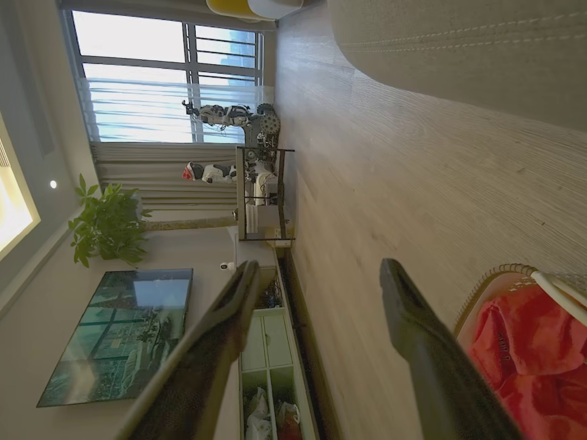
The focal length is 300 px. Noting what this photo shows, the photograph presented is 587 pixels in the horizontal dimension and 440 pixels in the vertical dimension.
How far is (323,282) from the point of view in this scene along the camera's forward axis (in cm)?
175.2

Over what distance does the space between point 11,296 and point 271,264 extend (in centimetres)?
235.2

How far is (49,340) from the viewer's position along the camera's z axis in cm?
251.8

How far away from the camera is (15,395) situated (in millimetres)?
2148

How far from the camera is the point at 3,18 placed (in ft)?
9.426

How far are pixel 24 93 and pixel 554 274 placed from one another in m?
4.389

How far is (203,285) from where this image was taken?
2850 millimetres

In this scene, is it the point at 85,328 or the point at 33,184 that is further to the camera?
the point at 33,184

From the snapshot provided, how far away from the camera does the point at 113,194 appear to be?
11.061ft

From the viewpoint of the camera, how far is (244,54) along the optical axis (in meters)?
3.550

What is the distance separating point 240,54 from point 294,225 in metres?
2.260

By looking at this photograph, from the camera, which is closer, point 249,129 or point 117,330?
point 117,330

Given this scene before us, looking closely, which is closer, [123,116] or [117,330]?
[117,330]

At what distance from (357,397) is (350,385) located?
9.5 centimetres

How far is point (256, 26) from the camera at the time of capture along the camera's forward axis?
10.424 feet

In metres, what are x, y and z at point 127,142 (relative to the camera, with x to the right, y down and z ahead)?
(-1.945, -0.909, 3.710)

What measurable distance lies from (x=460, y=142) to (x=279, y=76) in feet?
9.326

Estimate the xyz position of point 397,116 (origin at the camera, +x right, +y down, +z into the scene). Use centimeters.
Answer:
(30.2, -30.2, 86.5)

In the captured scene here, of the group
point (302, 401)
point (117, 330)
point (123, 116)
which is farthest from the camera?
point (123, 116)

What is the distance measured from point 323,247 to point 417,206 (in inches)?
38.58

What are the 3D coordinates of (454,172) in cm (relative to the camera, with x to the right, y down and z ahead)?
(34.9, -10.3, 63.6)

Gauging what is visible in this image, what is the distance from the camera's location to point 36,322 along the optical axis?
2655 mm

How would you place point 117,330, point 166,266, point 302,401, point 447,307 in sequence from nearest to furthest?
1. point 447,307
2. point 302,401
3. point 117,330
4. point 166,266
